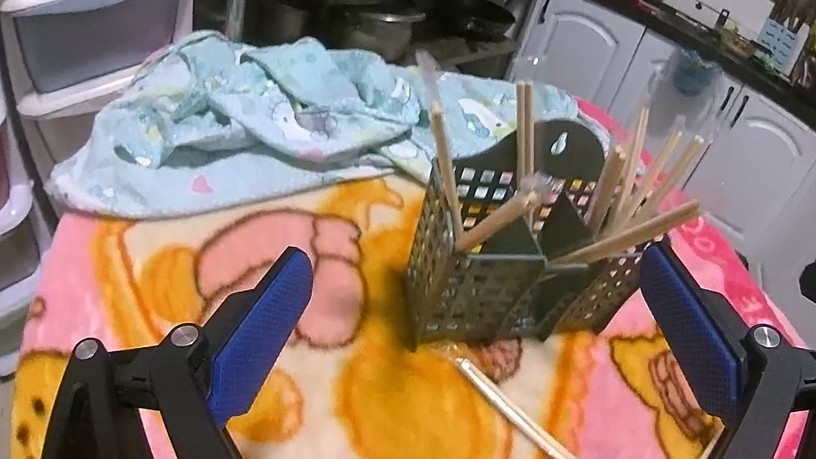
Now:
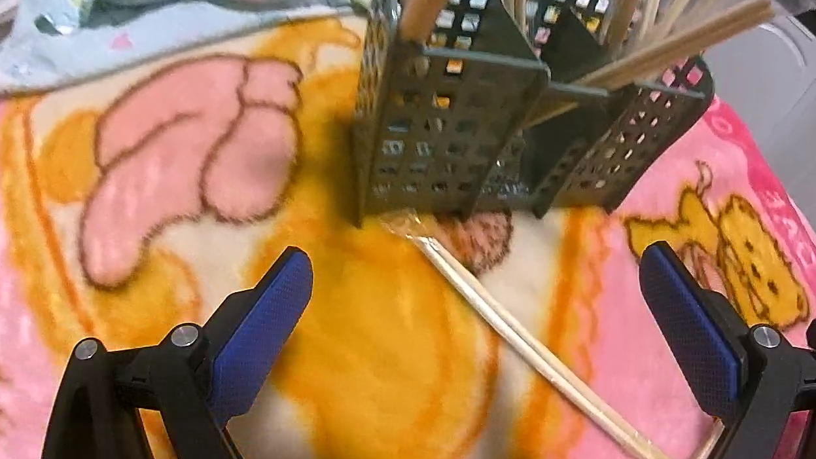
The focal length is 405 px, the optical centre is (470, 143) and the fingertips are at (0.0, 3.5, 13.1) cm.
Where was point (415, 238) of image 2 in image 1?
[454, 359]
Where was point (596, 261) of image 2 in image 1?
[585, 371]
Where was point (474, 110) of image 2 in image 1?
[497, 283]
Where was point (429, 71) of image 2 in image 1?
[470, 265]
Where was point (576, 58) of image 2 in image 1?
[567, 238]
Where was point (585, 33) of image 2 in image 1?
[575, 216]
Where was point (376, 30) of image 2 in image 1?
[432, 233]
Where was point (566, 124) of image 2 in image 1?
[561, 281]
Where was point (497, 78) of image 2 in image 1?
[513, 265]
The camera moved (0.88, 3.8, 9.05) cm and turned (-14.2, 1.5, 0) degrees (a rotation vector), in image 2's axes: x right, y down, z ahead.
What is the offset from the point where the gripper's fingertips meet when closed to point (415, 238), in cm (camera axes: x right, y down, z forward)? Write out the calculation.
Same point in image 1: (454, 359)
Lens distortion: large, but it has little effect on this depth
Corrected for the turn = (454, 359) rotated by (14.2, -1.5, 0) degrees = (445, 243)
Disparity in x = 445 - 415 = 30 px
Pixels from centre = 445 - 470 = -25 px
Depth = (focal length * move right - pixels from centre * move ahead) / disparity = (405 * 0.88 - (-25) * 9.05) / 30 = (356.4 - (-226.25)) / 30 = 582.65 / 30 = 19.4 cm
Right of the camera ~ -2.7 cm
Down from the camera ~ 4.7 cm
From the fingertips = (right, down, depth) - fingertips = (-2.7, 4.7, 19.4) - (0.0, 3.5, 13.1) = (-2.7, 1.2, 6.3) cm
Between the fingers? no
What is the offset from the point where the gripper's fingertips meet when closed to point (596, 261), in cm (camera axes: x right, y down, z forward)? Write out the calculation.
Same point in image 1: (585, 371)
Lens distortion: too large to triangulate
Depth ~ 22.9 cm
Right of the camera ~ 7.6 cm
Down from the camera ~ 7.1 cm
From the fingertips = (right, down, depth) - fingertips = (7.6, 7.1, 22.9) - (0.0, 3.5, 13.1) = (7.6, 3.6, 9.8) cm
Between the fingers? no
